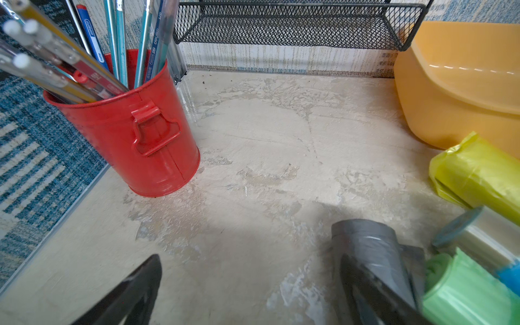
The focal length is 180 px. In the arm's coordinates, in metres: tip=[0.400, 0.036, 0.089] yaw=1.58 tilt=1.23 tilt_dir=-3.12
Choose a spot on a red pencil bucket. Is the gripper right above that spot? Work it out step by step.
Red pencil bucket: at (134, 126)
Going straight down, the gripper lands at: (254, 287)
Error right in the picture ≈ -0.085 m
Error up in the picture ≈ 0.081 m
Picture right, in the arm's axes = (cos(yaw), sin(yaw)) = (cos(1.58), sin(1.58)) = (-0.009, 1.000)
Picture up, in the arm's axes = (-sin(yaw), cos(yaw)) = (-1.000, -0.009)
Move = error right × picture right + error up × picture up = -0.085 × (-0.009, 1.000) + 0.081 × (-1.000, -0.009) = (-0.080, -0.086) m
Target = tip + move = (0.400, 0.036) + (-0.080, -0.086) = (0.320, -0.050) m
Length of the move = √((-0.080)² + (-0.086)²) = 0.117 m
Lined up (within 0.02 m)? 0.117 ≥ 0.02, so no
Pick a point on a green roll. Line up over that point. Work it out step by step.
Green roll: at (466, 298)
Going straight down, the gripper lands at: (254, 287)
Error right in the picture ≈ 0.119 m
Error up in the picture ≈ -0.013 m
Picture right, in the arm's axes = (cos(yaw), sin(yaw)) = (cos(1.58), sin(1.58)) = (-0.009, 1.000)
Picture up, in the arm's axes = (-sin(yaw), cos(yaw)) = (-1.000, -0.009)
Move = error right × picture right + error up × picture up = 0.119 × (-0.009, 1.000) + (-0.013) × (-1.000, -0.009) = (0.012, 0.119) m
Target = tip + move = (0.400, 0.036) + (0.012, 0.119) = (0.412, 0.155) m
Length of the move = √(0.012² + 0.119²) = 0.120 m
Already lined up (within 0.02 m)? 0.120 ≥ 0.02, so no
